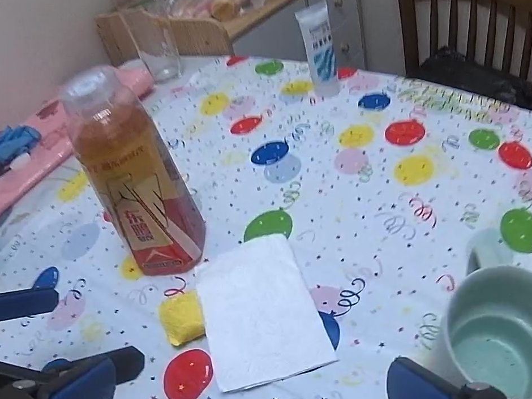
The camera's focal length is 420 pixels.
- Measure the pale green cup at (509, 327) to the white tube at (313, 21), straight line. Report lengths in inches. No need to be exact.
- Going straight from the pale green cup at (509, 327) to the white tube at (313, 21) covers 15 in.
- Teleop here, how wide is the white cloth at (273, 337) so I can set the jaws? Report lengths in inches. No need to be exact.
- For the white cloth at (273, 337), the width is 3 in.
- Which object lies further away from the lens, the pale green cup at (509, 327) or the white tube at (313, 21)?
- Of the two, the pale green cup at (509, 327) and the white tube at (313, 21), the farther is the white tube.
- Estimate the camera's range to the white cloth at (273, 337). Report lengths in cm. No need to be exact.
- In camera coordinates, the white cloth at (273, 337) has a depth of 31 cm.
